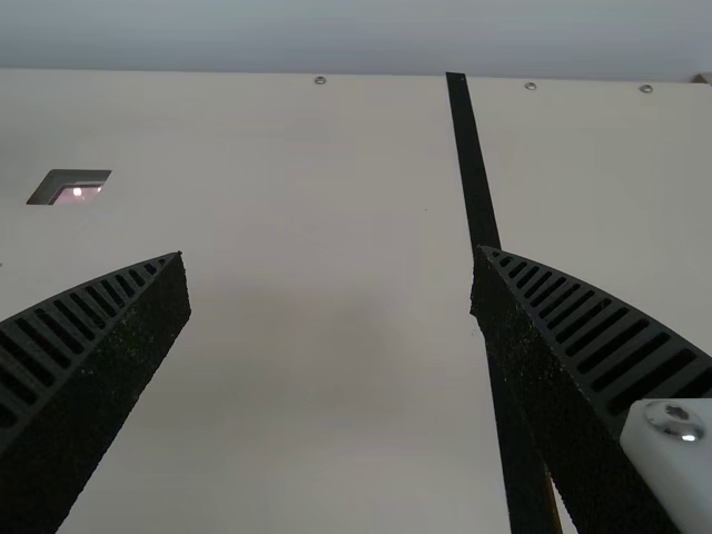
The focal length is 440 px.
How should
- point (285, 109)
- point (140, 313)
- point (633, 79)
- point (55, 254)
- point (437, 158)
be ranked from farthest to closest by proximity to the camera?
point (633, 79) → point (285, 109) → point (437, 158) → point (55, 254) → point (140, 313)

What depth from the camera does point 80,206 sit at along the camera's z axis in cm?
40.3

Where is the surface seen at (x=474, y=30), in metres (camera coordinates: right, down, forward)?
(0.149, -0.299, 0.550)

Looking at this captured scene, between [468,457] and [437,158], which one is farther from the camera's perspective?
[437,158]

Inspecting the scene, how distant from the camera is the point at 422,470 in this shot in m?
0.253

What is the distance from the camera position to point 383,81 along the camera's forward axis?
0.526m

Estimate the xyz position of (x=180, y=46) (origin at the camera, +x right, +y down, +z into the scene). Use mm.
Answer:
(-239, -299, 588)

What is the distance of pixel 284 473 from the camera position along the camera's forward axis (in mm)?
253

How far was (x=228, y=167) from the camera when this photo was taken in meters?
0.433

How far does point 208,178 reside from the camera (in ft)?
1.387

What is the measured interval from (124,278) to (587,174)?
1.393 ft

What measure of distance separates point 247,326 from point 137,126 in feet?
1.008

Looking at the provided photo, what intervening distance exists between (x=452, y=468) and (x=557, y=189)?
10.71 inches

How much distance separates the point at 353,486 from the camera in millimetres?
248

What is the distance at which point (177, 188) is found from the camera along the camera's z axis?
0.414m

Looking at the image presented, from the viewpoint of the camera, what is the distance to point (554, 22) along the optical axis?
0.536 meters

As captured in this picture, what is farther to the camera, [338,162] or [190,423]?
[338,162]

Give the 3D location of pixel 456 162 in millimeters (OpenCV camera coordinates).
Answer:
(97, -101, 426)

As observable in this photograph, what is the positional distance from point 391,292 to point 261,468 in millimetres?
150

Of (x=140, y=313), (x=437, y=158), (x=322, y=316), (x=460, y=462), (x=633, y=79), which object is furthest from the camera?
(x=633, y=79)

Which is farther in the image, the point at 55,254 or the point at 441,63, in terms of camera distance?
the point at 441,63

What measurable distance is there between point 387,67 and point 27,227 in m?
0.458

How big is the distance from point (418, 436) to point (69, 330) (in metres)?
0.223
